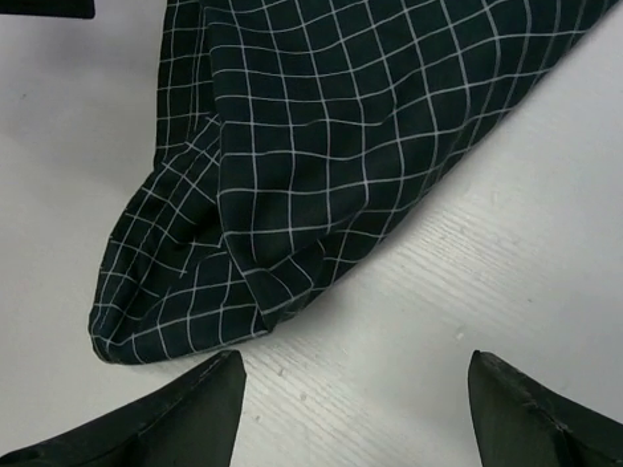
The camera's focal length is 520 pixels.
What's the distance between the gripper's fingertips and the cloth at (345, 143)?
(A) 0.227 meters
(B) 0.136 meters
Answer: (B) 0.136 meters
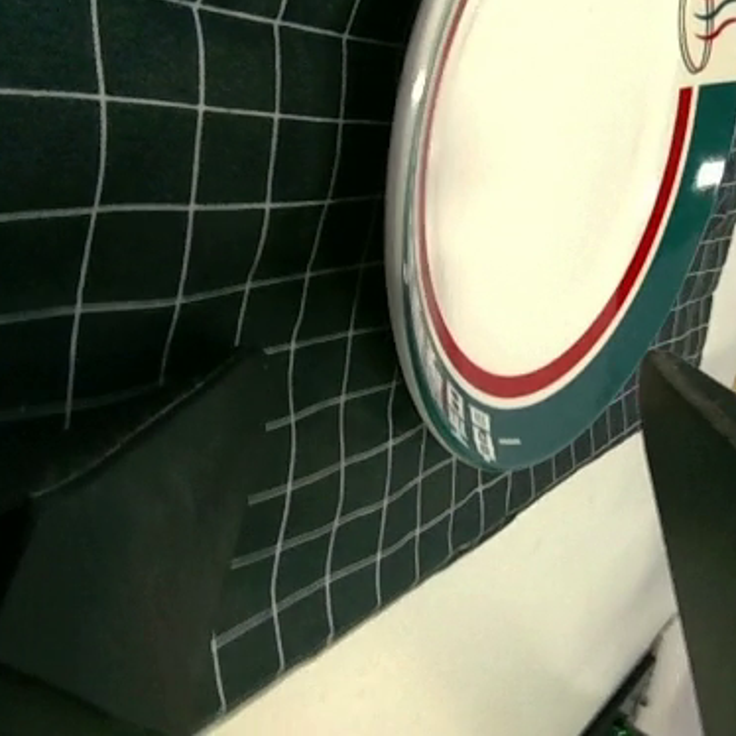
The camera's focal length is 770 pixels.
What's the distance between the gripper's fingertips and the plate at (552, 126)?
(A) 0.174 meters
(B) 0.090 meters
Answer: (B) 0.090 meters
